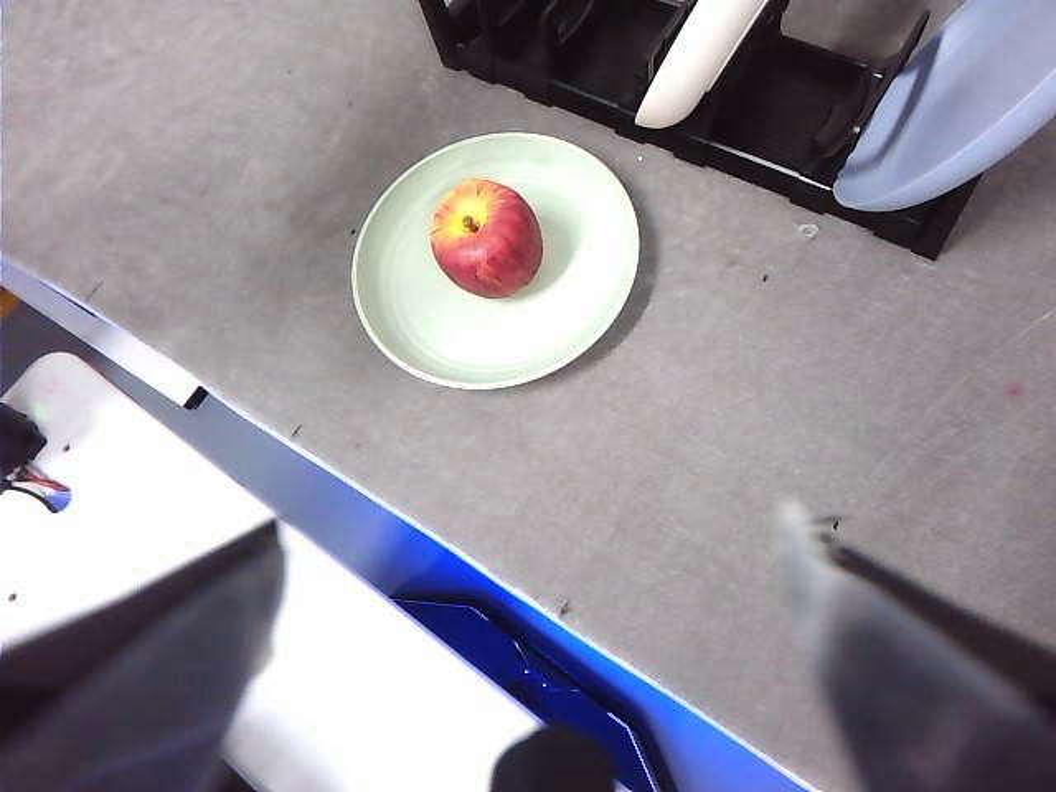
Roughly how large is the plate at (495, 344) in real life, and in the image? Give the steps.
Actual size ≈ 19.9 cm
Opposite edges: (365, 326), (627, 195)
Size in pixels = √((627 - 365)² + (326 - 195)²) = 293 px
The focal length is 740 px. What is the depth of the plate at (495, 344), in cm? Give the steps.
Distance = focal length · actual size / size in pixels = 740 · 19.9 / 293 = 50.3 cm
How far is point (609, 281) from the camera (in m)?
0.498
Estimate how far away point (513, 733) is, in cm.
39.9
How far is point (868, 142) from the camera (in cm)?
49.2
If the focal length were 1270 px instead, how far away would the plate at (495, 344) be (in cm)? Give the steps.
Distance = focal length · actual size / size in pixels = 1270 · 19.9 / 293 = 86.3 cm
